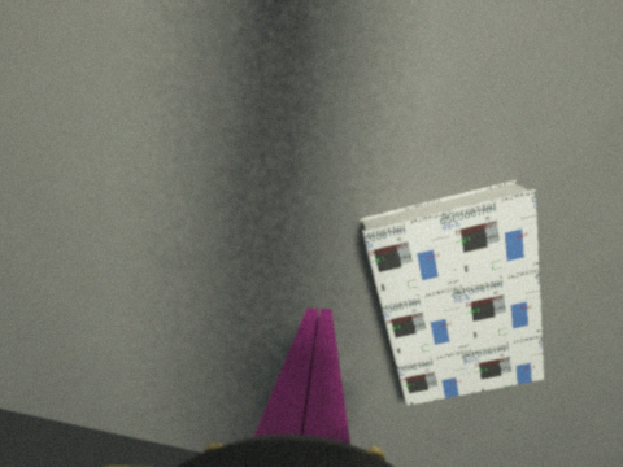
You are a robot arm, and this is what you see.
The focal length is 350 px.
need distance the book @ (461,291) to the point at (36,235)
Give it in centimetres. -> 34
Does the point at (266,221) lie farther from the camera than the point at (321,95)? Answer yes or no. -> Yes
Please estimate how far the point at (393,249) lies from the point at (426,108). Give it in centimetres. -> 10
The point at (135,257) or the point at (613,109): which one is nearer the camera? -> point at (613,109)
